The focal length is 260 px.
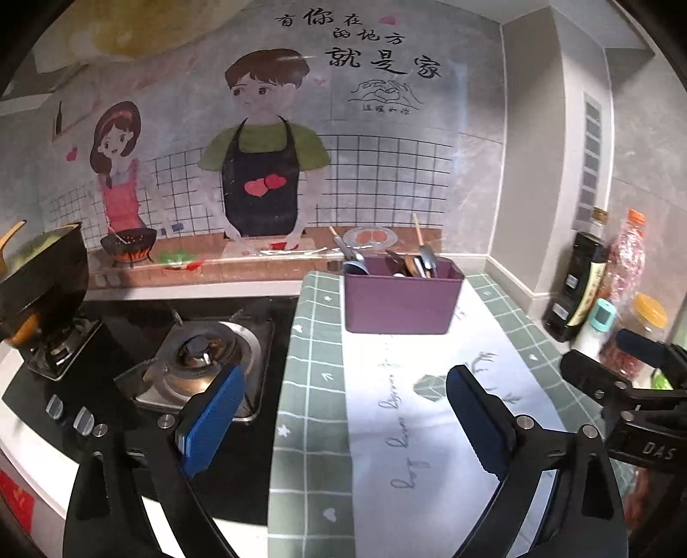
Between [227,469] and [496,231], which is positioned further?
[496,231]

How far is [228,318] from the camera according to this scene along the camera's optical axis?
43.6cm

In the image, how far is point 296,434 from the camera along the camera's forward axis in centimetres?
25.3

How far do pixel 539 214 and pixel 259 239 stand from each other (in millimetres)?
591

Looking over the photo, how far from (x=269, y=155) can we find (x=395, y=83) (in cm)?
29.3

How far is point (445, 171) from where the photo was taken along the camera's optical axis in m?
0.500

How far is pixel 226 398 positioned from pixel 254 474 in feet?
0.651

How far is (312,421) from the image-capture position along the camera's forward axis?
0.275 metres

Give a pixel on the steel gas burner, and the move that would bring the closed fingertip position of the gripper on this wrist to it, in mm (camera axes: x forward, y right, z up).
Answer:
(205,356), offset (194, -193, -58)

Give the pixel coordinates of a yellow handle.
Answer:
[25,331]

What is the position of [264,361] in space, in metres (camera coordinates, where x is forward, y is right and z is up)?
(0.356, -0.114, -0.102)

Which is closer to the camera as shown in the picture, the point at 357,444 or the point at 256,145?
the point at 357,444

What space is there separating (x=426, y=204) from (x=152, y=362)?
582 millimetres

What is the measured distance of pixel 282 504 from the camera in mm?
176

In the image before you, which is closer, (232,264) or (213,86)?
(213,86)

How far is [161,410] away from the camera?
25.9 centimetres

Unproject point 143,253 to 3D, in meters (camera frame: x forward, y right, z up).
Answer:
(0.524, -0.512, 0.093)

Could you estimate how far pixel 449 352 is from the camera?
390 mm

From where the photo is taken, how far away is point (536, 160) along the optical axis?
1.244ft
